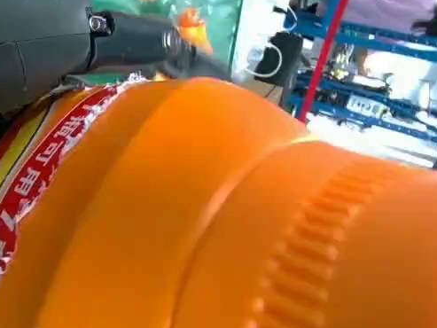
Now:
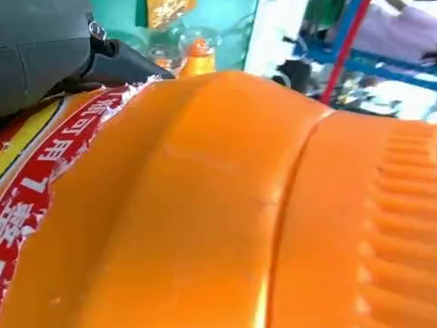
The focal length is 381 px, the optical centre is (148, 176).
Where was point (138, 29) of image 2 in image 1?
out of view
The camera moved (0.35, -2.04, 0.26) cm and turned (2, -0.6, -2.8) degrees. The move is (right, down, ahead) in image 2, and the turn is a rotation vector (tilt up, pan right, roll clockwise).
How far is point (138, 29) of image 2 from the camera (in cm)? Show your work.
Match in image 1: out of view, so can't triangulate
Depth by eye ≈ 49.0 cm
